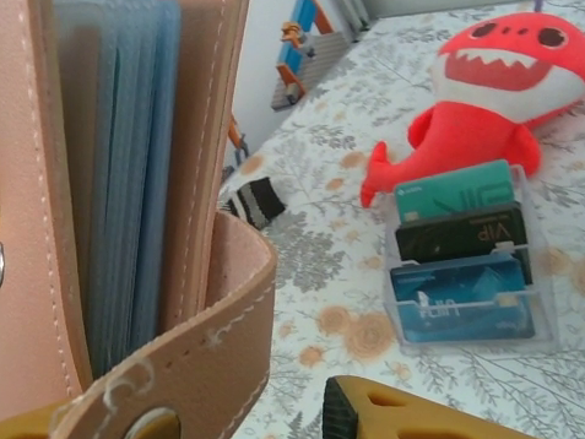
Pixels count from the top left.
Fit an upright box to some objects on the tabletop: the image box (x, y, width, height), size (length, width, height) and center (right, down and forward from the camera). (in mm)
1. clear plastic tray: [383, 166, 175, 187]; [115, 110, 45]; [127, 50, 378] mm

